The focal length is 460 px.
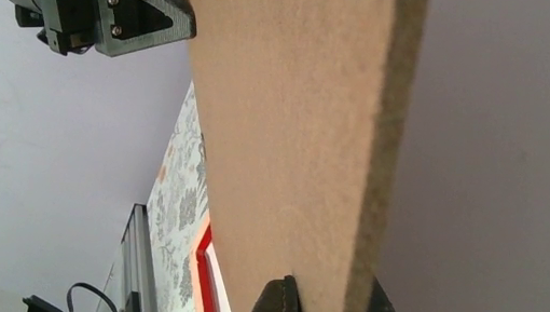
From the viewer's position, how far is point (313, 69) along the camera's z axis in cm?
7.6

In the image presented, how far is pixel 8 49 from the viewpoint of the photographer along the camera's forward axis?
0.67m

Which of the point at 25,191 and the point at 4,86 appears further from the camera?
the point at 25,191

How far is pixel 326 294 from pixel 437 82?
176 millimetres

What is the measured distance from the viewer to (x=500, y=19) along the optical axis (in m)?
0.20

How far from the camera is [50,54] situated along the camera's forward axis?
691 millimetres

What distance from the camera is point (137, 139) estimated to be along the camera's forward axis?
2.565ft

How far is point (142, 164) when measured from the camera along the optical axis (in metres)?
0.81

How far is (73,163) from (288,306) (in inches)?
30.31

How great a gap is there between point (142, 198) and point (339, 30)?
81.1 cm

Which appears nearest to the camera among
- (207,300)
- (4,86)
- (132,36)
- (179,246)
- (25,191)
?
(132,36)

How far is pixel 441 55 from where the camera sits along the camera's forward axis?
22.5 cm

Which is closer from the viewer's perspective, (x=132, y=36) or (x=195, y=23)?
(x=195, y=23)

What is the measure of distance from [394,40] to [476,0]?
0.19 metres

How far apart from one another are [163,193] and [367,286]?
2.109 feet

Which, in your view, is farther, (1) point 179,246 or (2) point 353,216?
(1) point 179,246

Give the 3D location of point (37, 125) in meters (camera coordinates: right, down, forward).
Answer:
(-0.364, -0.047, 0.730)

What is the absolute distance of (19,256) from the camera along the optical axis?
32.07 inches

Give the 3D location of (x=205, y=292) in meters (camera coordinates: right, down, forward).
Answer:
(-0.061, 0.121, 0.421)

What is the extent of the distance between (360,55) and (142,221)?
0.76 metres

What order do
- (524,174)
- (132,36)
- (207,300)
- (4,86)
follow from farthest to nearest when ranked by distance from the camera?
(4,86) → (207,300) → (132,36) → (524,174)

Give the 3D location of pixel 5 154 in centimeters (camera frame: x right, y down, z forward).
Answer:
(-41.3, -0.2, 73.6)

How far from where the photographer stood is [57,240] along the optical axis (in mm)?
823
